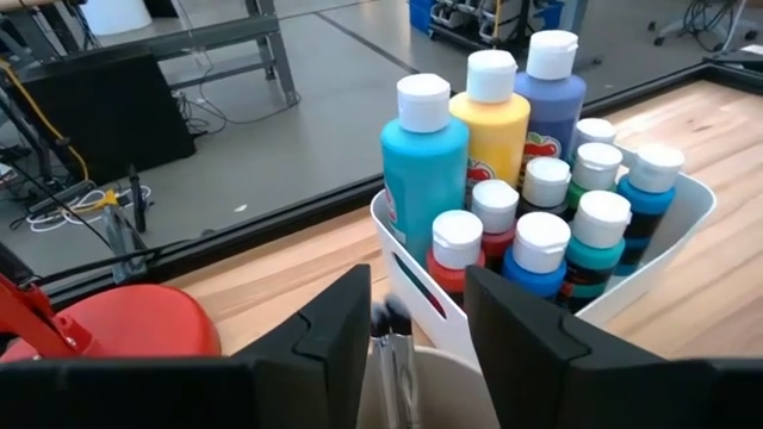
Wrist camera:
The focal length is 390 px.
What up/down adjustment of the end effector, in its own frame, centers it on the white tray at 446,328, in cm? down 8.0
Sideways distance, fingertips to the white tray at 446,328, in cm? right 2.5
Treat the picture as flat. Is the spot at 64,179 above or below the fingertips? above
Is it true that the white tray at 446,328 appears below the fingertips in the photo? yes
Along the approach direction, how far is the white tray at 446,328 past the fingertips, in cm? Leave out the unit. 9.0
